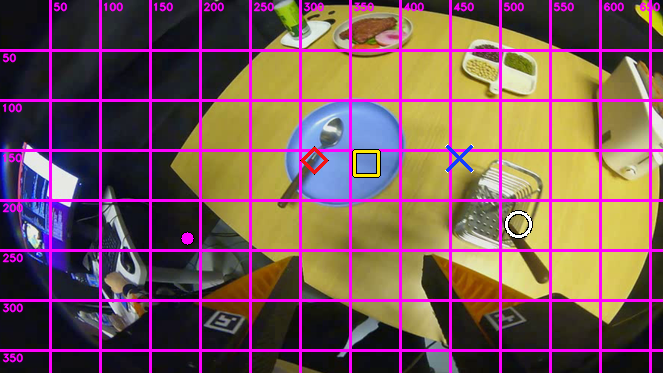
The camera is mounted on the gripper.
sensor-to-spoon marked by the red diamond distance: 38.8 centimetres
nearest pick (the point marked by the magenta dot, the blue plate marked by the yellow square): the blue plate marked by the yellow square
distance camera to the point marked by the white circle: 25.6 centimetres
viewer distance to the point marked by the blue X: 32.7 centimetres
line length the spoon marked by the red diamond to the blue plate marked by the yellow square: 8.4 centimetres
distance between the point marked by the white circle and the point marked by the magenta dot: 152.3 centimetres
